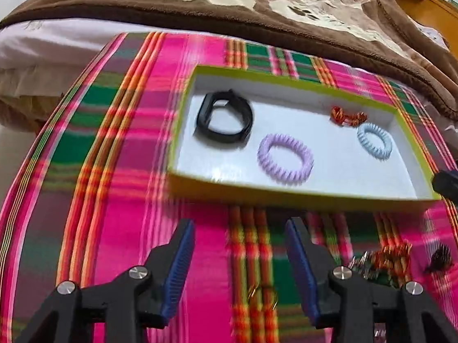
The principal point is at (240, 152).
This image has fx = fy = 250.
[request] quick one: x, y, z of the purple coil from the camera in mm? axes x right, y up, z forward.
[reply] (36, -13, 220)
